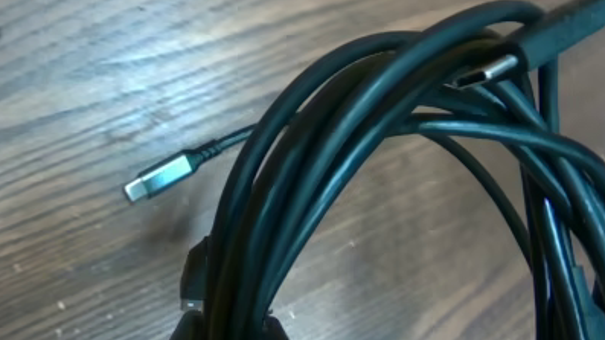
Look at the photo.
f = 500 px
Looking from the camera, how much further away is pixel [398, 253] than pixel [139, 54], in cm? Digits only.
4.3
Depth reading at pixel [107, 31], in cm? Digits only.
19.7
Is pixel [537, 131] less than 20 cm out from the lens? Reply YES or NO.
YES
